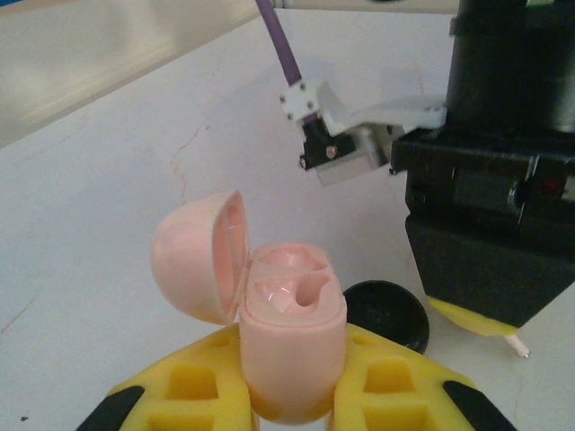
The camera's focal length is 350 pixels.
which is nearer, the surface at <65, 212> or the thin pale stem @ <517, 346> Answer: The thin pale stem @ <517, 346>, it seems.
Report the depth value at the pink case @ <292, 346>. Measure in centimeters. Answer: Roughly 5.9 cm.
Which is the closer of the two, the surface at <421, 170> or the surface at <548, 158>? Answer: The closer one is the surface at <548, 158>.
